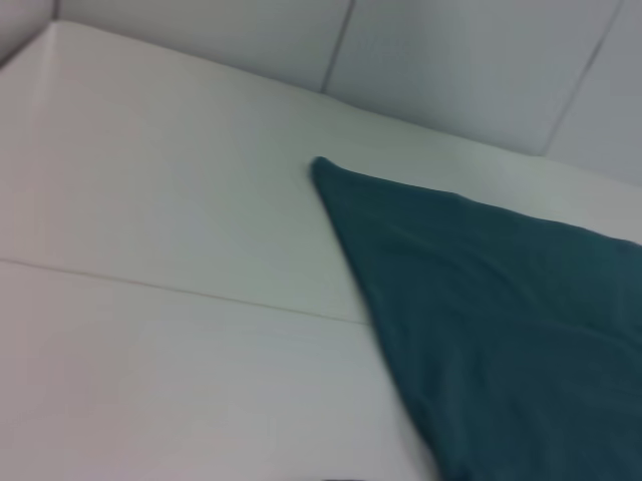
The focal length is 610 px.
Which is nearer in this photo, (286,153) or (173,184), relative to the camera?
(173,184)

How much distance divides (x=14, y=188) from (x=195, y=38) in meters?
0.512

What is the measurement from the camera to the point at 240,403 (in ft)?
1.016

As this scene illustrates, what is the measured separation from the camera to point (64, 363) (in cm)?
29.5

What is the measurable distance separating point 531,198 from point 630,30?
1.231 ft

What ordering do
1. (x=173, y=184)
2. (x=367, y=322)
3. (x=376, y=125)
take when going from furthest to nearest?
(x=376, y=125)
(x=173, y=184)
(x=367, y=322)

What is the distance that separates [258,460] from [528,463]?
0.506 ft

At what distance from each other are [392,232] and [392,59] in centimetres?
45.8

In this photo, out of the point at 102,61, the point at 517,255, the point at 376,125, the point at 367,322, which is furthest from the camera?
the point at 376,125

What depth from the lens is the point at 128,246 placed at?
40.0 centimetres

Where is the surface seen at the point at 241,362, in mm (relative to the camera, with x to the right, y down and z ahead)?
(-40, 65, 336)

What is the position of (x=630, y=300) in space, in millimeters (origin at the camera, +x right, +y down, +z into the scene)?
(304, 53, 595)

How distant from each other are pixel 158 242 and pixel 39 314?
0.110 metres

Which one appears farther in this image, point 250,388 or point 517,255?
point 517,255

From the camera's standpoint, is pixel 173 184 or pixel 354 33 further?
pixel 354 33

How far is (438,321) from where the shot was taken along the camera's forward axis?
0.439 m

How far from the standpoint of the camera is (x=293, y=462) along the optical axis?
287 millimetres

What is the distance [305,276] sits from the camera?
440 mm

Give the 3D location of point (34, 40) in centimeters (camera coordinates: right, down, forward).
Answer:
(-31.6, -23.1, 69.6)

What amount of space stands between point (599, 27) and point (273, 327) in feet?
2.701

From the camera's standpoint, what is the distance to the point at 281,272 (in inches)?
17.06

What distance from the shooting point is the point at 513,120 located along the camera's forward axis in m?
0.995

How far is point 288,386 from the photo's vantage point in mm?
332
